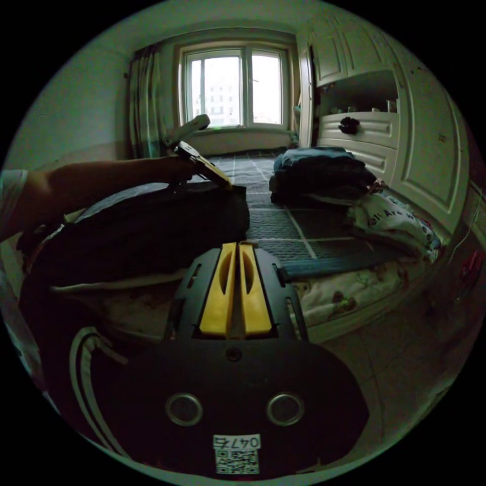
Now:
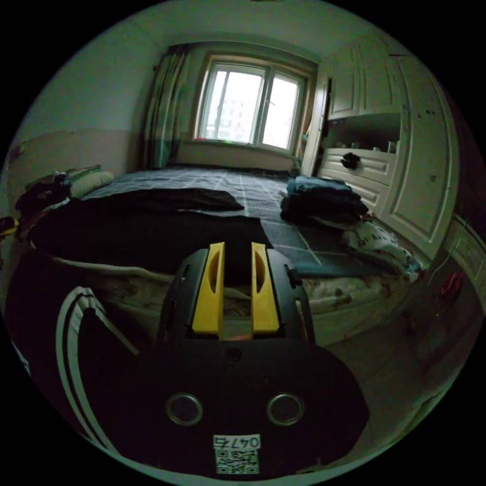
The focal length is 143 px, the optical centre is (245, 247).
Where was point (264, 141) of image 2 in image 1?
[255, 120]
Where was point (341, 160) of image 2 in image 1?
[339, 126]
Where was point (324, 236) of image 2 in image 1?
[325, 217]
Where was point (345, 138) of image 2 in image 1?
[340, 103]
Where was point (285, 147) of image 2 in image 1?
[279, 122]
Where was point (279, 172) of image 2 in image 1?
[276, 150]
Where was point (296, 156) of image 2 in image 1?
[292, 130]
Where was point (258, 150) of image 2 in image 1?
[250, 130]
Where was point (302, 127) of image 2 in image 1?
[293, 99]
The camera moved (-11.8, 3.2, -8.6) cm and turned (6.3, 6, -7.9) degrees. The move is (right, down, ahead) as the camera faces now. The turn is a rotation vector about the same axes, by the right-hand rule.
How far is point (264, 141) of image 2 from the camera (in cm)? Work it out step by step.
Same point in image 1: (255, 120)
Lens distortion: too large to triangulate
Estimated depth: about 236.0 cm
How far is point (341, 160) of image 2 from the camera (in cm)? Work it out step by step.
Same point in image 1: (339, 126)
Lens distortion: too large to triangulate
Estimated depth: about 124.4 cm
